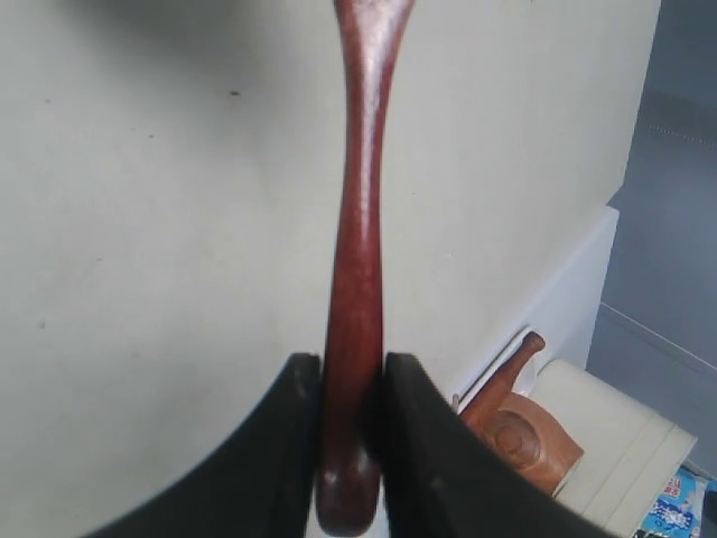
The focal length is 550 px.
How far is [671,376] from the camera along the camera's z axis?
1471mm

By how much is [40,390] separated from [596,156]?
53.2cm

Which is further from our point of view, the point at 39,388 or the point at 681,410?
the point at 681,410

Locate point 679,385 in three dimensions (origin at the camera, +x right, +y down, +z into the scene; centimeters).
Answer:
(85.2, 36.6, 147.3)

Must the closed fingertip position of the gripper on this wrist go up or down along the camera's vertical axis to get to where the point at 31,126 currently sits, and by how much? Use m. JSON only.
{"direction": "up", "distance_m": 0.070}

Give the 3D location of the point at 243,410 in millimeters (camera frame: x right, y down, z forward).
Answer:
(-68, 99, 332)

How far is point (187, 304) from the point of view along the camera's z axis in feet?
0.856

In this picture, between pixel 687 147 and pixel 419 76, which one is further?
pixel 687 147

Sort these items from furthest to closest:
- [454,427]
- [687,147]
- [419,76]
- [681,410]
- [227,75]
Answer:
[681,410] > [687,147] > [419,76] > [227,75] > [454,427]

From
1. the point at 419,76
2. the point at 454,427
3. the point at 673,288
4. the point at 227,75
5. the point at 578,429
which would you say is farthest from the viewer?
the point at 673,288

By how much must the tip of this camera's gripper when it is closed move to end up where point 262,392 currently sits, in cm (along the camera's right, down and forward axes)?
(-5.7, 5.8, 21.8)

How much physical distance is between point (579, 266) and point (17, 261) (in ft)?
2.068

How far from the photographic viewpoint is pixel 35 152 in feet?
0.600

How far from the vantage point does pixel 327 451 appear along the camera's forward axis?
0.340ft

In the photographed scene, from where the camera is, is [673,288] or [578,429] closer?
[578,429]

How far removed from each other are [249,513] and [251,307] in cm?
23.6

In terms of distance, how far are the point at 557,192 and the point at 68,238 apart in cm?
45.2

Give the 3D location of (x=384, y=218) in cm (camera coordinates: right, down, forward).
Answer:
(1.8, -1.8, 34.7)

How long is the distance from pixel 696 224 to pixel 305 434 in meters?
1.150

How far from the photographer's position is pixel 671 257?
1.150m

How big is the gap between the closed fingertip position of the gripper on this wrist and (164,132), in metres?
0.140

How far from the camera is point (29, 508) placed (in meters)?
0.248

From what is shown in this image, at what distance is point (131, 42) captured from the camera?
0.620ft

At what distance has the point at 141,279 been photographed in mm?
235

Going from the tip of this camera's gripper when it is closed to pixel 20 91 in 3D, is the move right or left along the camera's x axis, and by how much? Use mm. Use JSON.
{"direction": "left", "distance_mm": 103}

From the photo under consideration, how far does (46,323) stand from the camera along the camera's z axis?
0.213 meters

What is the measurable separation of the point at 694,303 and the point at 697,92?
0.551 metres
